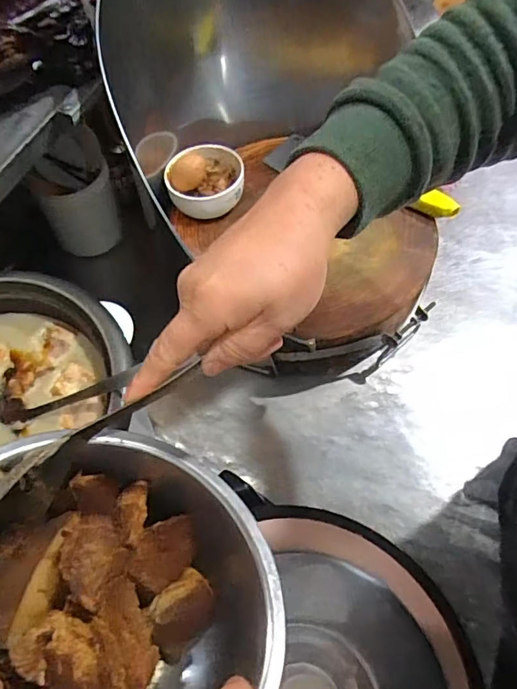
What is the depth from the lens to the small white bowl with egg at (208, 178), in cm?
69.8
